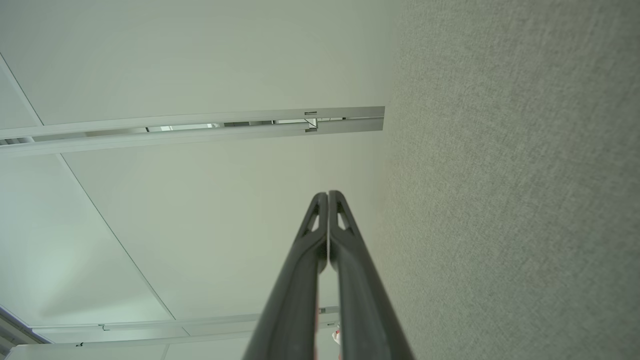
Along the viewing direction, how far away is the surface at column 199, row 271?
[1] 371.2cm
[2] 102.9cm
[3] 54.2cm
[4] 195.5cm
2
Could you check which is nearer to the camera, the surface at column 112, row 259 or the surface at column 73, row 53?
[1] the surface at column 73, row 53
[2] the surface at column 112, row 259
1
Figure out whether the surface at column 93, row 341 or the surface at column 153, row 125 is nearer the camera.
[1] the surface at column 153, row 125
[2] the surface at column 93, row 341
1
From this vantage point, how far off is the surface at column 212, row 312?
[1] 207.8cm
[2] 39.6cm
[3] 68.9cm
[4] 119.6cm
4
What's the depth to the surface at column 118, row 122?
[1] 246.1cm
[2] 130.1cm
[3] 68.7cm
3
